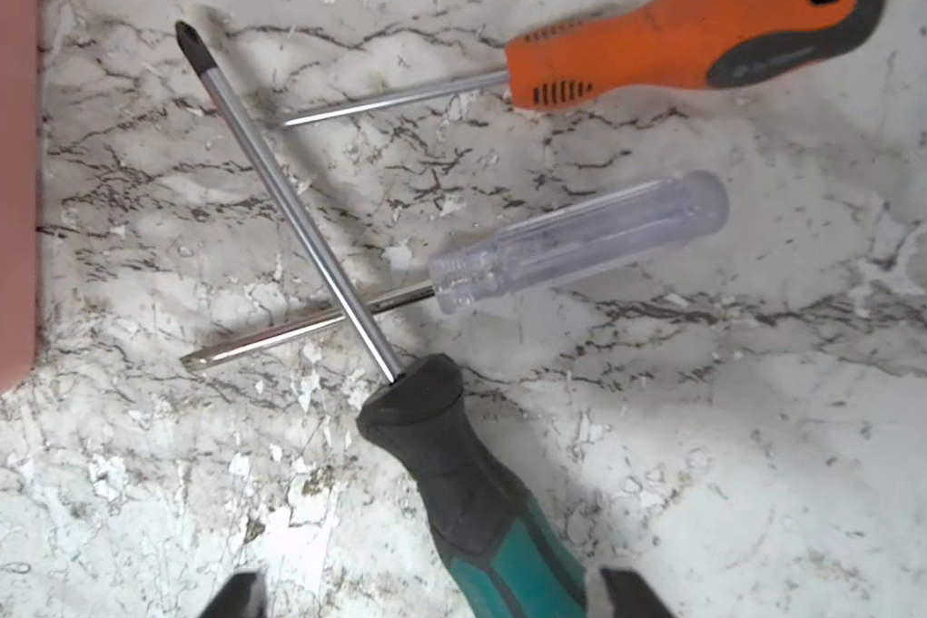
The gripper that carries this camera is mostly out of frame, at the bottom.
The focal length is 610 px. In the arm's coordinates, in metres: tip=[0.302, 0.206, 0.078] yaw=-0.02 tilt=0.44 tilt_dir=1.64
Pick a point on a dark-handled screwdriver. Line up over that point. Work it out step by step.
Dark-handled screwdriver: at (514, 571)
Going straight down, the gripper lands at: (427, 492)
Gap right in the image ~ 0.019 m
Gap up in the image ~ -0.015 m
Image right, in the arm's axes = (cos(yaw), sin(yaw)) = (cos(-0.02), sin(-0.02)) = (1.000, -0.020)
Image up, in the arm's axes = (-sin(yaw), cos(yaw)) = (0.020, 1.000)
Move = gap right * image right + gap up * image up = 0.019 * (1.000, -0.020) + (-0.015) * (0.020, 1.000) = (0.019, -0.015) m
Goal = tip + move = (0.302, 0.206) + (0.019, -0.015) = (0.321, 0.191) m
Length of the move = sqrt(0.019**2 + (-0.015)**2) = 0.024 m
Already lined up (within 0.02 m)? 0.024 >= 0.02, so no
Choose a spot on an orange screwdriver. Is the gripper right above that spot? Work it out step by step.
Orange screwdriver: at (737, 26)
Going straight down, the gripper lands at: (427, 492)
Gap right in the image ~ 0.067 m
Gap up in the image ~ 0.099 m
Image right, in the arm's axes = (cos(yaw), sin(yaw)) = (cos(-0.02), sin(-0.02)) = (1.000, -0.020)
Image up, in the arm's axes = (-sin(yaw), cos(yaw)) = (0.020, 1.000)
Move = gap right * image right + gap up * image up = 0.067 * (1.000, -0.020) + 0.099 * (0.020, 1.000) = (0.069, 0.098) m
Goal = tip + move = (0.302, 0.206) + (0.069, 0.098) = (0.371, 0.304) m
Length of the move = sqrt(0.069**2 + 0.098**2) = 0.120 m
Lined up (within 0.02 m)? 0.120 >= 0.02, so no
